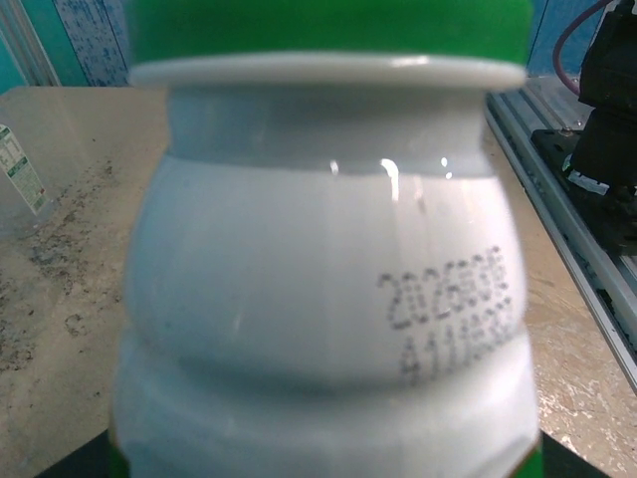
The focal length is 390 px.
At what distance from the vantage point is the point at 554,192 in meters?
0.37

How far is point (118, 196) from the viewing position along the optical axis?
37.9 cm

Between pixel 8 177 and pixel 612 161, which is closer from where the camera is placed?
pixel 8 177

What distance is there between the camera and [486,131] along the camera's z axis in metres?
0.47

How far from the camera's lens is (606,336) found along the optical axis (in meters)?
0.25

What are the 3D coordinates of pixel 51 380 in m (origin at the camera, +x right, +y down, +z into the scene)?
(-0.164, 0.086, 0.233)

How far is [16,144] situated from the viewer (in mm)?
316

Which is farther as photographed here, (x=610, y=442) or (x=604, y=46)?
(x=604, y=46)

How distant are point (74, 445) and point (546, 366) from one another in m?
0.27

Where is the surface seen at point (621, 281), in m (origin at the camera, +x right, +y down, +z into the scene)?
(0.223, 0.031, 0.284)

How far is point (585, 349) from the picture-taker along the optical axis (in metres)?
0.24

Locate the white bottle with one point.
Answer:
(328, 289)

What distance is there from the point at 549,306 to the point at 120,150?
45.6cm

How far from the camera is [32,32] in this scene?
2.008 ft

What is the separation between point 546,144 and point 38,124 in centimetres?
62.7

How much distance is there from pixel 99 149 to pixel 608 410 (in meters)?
0.52

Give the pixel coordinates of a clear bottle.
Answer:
(18, 169)

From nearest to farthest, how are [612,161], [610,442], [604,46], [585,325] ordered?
[610,442] → [585,325] → [604,46] → [612,161]

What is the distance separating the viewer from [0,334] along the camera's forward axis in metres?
0.26
